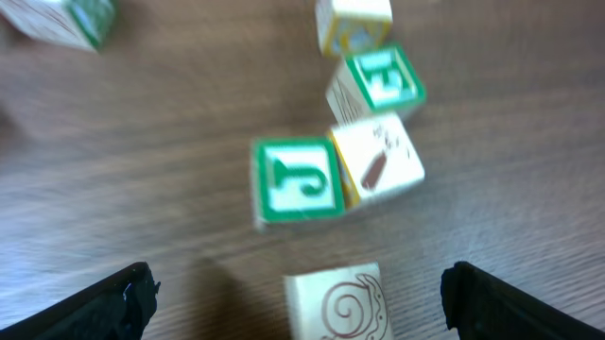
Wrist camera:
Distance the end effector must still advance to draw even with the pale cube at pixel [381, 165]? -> 3.5cm
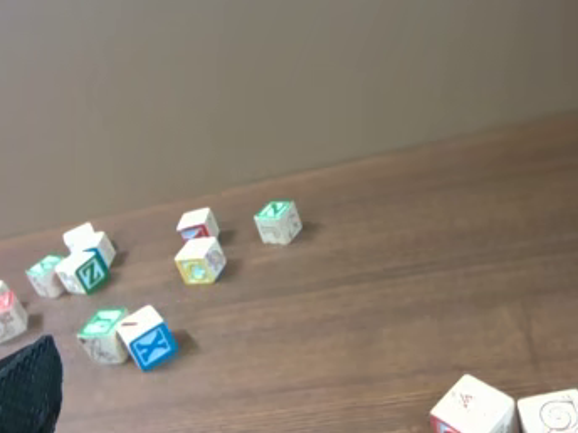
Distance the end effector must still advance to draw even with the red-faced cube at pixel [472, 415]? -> 11.7cm
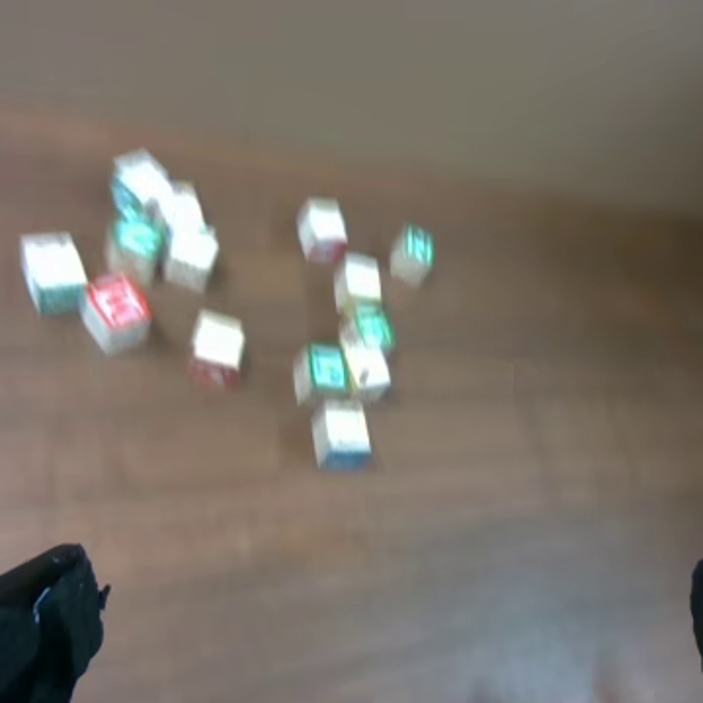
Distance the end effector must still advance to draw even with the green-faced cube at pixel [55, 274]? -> 31.2cm
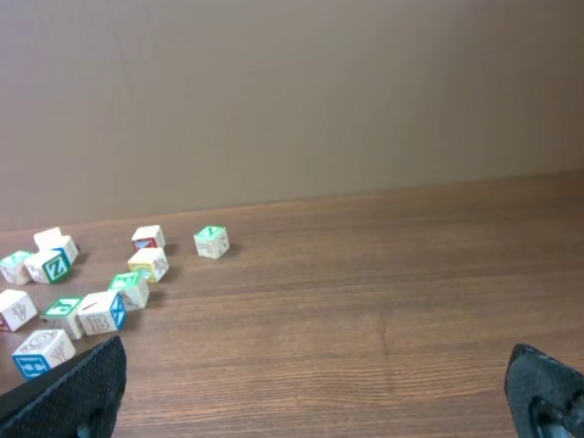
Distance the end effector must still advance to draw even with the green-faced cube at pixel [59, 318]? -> 22.3cm
